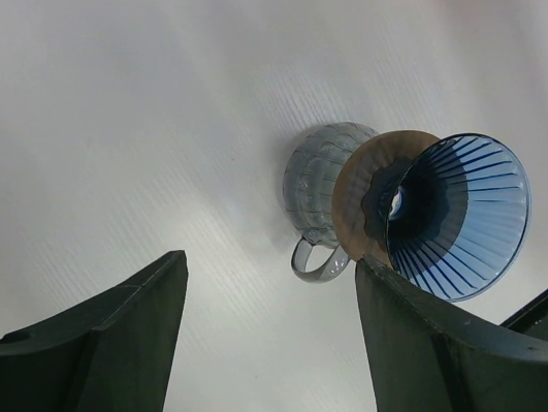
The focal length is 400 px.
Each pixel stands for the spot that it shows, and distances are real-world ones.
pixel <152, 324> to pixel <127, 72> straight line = 9.8 inches
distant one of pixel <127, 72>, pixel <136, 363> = pixel <127, 72>
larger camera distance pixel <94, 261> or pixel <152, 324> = pixel <94, 261>
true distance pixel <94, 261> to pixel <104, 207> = 1.8 inches
